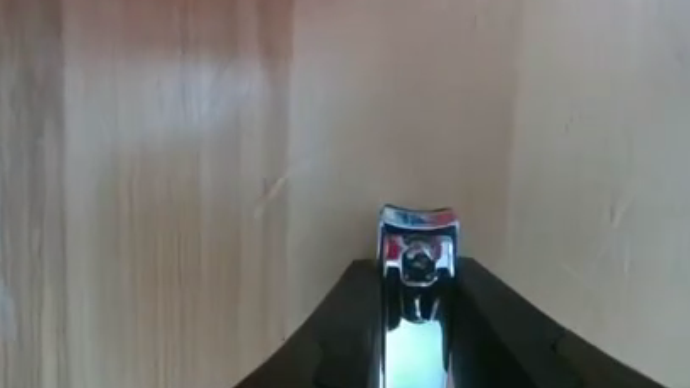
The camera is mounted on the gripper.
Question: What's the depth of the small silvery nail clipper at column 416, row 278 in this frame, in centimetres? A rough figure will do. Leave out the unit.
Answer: 10

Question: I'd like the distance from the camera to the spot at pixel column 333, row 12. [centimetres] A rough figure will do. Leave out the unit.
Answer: 11

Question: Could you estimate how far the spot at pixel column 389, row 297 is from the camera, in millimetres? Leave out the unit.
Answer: 102

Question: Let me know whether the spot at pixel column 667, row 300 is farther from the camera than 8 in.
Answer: Nope.

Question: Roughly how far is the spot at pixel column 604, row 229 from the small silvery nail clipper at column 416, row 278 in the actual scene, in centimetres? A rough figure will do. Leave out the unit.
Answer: 4

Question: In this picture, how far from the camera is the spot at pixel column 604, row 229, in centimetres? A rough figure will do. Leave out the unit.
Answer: 11

